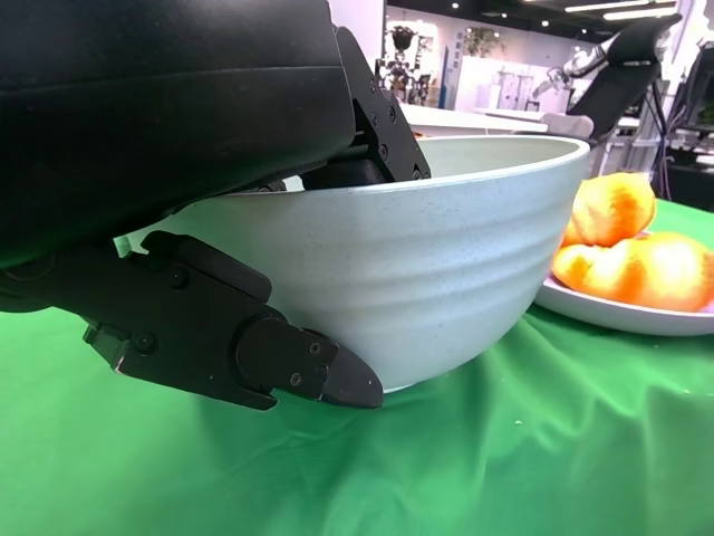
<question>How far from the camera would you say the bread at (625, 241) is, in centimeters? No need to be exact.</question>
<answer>31</answer>
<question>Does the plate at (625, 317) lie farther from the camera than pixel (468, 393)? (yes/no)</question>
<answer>Yes.</answer>
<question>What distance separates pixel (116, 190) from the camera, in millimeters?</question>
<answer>67</answer>
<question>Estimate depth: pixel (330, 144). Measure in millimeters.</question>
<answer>97</answer>
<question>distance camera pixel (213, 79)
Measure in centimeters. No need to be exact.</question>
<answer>7</answer>
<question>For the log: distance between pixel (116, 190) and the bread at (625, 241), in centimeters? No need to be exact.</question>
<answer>33</answer>
